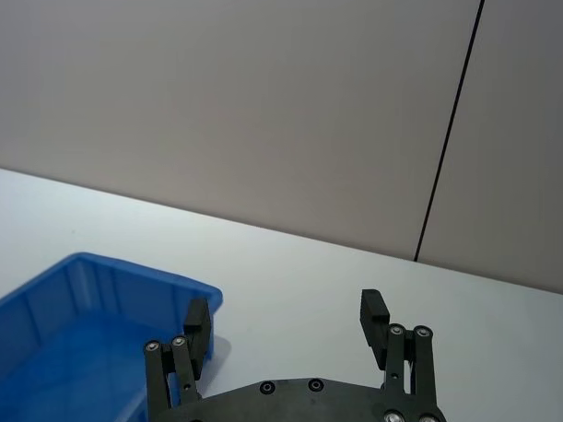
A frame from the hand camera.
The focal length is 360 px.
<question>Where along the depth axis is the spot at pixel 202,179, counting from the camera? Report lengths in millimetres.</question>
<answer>620</answer>
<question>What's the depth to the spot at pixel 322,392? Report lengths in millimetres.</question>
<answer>103</answer>
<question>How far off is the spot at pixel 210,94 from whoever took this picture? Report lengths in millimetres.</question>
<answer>554</answer>
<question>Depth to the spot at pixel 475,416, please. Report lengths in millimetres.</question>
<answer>320</answer>
